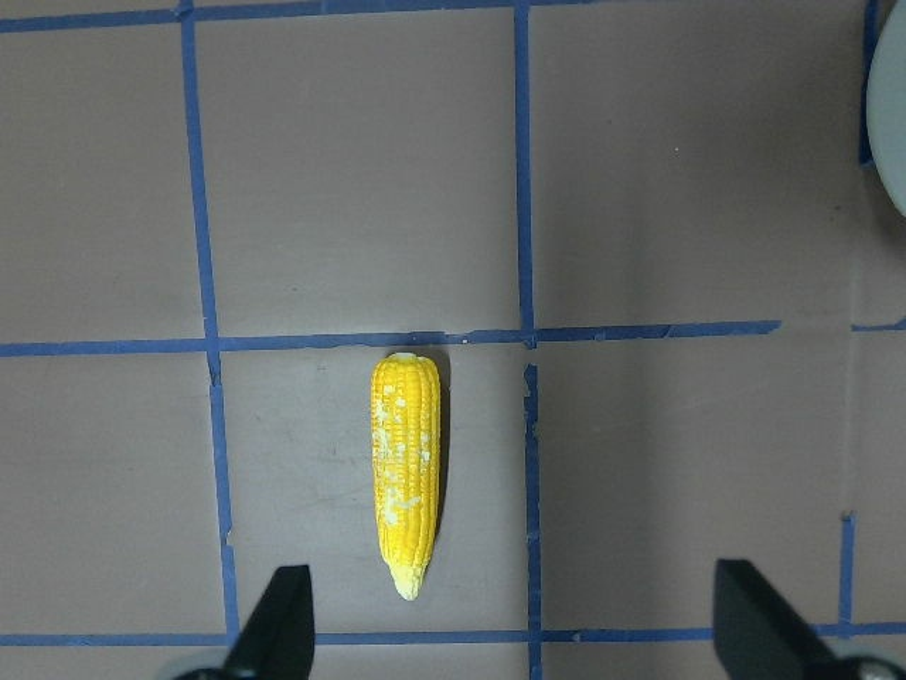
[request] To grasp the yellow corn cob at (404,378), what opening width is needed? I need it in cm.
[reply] Probably around 4.5cm.
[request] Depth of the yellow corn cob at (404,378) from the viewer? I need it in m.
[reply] Somewhere near 0.448m.
